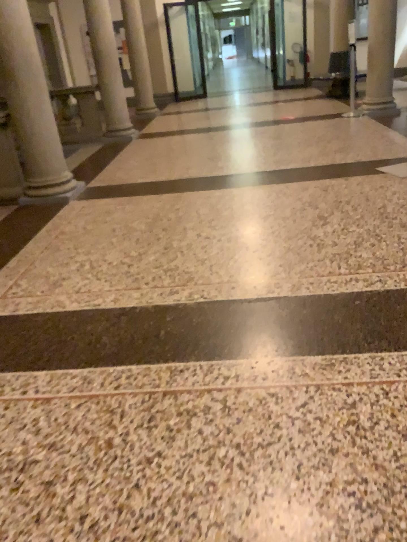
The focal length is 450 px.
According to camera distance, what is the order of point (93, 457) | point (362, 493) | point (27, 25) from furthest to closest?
point (27, 25)
point (93, 457)
point (362, 493)

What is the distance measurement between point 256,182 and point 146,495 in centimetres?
355

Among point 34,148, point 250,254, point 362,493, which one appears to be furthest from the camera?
point 34,148

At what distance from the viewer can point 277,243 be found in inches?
122

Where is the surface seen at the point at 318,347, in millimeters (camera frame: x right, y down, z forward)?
(518, 369, 2041)

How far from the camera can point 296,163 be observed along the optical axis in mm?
4949

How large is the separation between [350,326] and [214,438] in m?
0.91

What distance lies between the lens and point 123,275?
292cm

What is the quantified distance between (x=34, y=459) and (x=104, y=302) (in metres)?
1.10

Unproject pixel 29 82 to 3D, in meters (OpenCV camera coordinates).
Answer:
(-1.60, -1.69, 4.22)

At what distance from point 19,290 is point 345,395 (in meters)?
2.10

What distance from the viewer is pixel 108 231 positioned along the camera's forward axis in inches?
146

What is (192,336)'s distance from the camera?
223 centimetres

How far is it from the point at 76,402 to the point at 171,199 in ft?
8.98

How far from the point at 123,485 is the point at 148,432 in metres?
0.24

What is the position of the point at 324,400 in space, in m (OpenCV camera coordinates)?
(0.47, 0.52, 1.74)

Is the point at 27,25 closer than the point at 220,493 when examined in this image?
No

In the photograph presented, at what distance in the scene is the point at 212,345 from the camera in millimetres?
2145

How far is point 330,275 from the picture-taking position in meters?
2.62

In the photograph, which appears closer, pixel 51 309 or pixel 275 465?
pixel 275 465

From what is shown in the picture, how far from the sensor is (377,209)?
3475mm

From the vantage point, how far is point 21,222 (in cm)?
424

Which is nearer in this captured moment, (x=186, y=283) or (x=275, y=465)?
(x=275, y=465)
